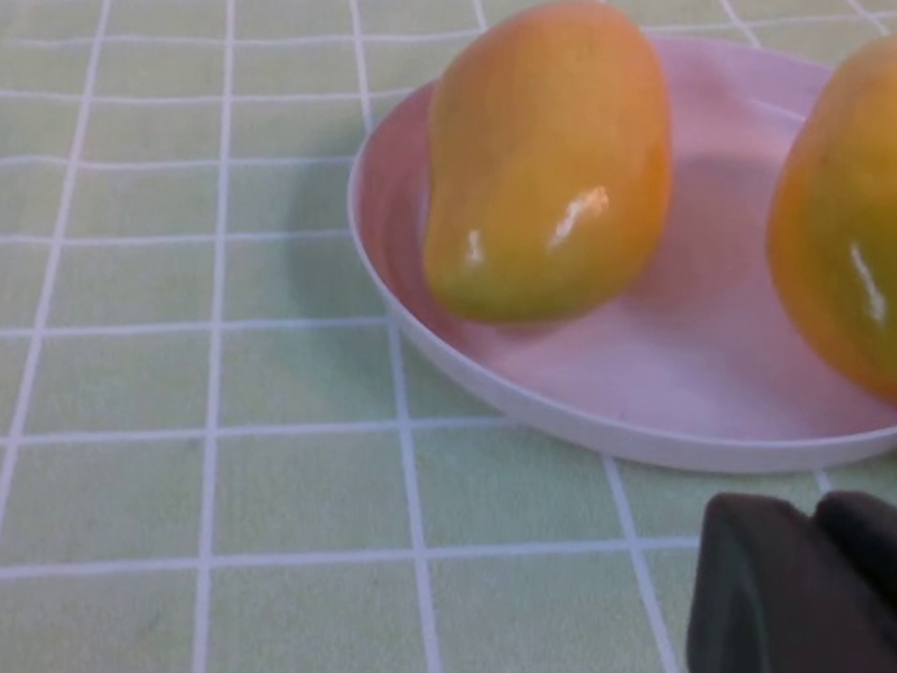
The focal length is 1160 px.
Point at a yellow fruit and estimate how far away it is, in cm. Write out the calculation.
Pixel: (549, 124)
Opposite edges: (430, 161), (669, 161)
Span in the image = 669 − 430 = 239 px
Physical span ≈ 6.1 cm
Distance = focal length × physical span ÷ span in the image = 1160 × 6.1 ÷ 239 = 29.6 cm
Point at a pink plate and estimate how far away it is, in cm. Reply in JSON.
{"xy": [691, 376], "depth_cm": 29.7}
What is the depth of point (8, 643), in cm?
24.4
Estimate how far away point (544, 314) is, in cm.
28.3
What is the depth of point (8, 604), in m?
0.251
